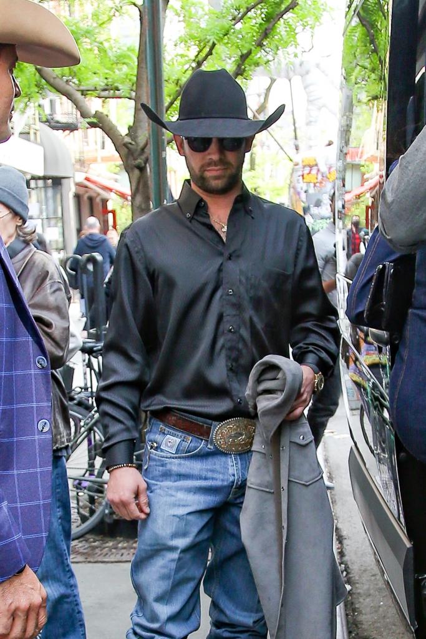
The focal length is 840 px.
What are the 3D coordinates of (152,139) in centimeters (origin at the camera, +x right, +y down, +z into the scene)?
(-30, -89, 420)

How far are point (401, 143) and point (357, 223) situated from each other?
980 mm

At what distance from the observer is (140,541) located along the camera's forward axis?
270 centimetres

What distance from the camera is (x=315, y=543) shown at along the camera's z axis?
2545mm

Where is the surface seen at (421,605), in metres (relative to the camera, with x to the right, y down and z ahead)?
(0.63, 0.86, 2.55)

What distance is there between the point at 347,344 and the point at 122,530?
2047 millimetres

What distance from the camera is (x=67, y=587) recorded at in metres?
3.26

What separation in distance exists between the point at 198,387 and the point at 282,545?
0.56 meters

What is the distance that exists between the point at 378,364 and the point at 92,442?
9.25 feet

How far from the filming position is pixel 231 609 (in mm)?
2779

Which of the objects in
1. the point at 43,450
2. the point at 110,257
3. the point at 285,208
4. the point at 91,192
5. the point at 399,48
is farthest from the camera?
the point at 91,192

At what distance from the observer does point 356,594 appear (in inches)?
164

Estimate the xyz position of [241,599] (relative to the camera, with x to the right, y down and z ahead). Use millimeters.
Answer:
(95, 925, 2787)

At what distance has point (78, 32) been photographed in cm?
570

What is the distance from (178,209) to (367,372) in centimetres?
94

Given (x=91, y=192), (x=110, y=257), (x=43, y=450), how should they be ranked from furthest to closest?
(x=91, y=192) > (x=110, y=257) > (x=43, y=450)

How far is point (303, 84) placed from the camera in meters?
16.9

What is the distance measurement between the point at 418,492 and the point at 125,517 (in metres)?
0.91

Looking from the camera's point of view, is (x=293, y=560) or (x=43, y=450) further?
(x=293, y=560)

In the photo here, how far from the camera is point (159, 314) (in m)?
2.79

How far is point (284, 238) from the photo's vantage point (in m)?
2.87

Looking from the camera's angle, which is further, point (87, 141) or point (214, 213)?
point (87, 141)
